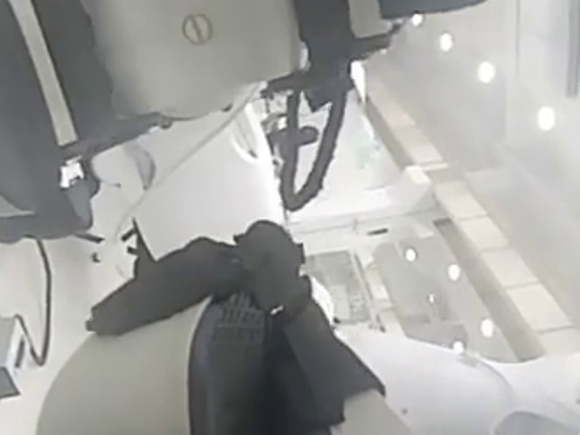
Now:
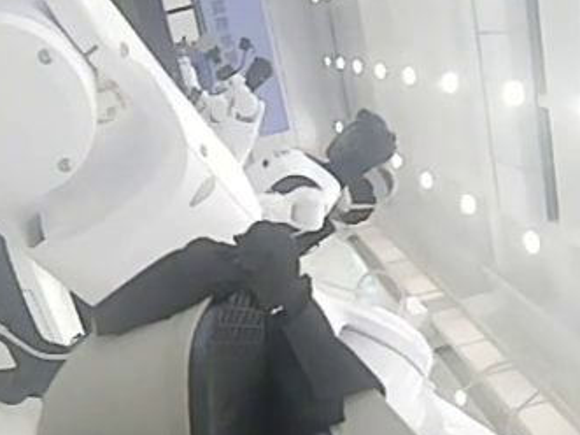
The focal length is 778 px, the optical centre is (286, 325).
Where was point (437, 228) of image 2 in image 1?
[450, 96]
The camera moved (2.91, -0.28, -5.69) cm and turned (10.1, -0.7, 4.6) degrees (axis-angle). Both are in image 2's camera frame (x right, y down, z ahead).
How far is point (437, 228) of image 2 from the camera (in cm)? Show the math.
In image 1: (450, 96)
Lens distortion: small
Corrected for the turn = (450, 96) rotated by (-10.1, 0.7, -4.6) degrees = (441, 226)
Disparity in x = 441 − 437 = 4 px, too small to triangulate
Estimated depth ≈ 743.6 cm
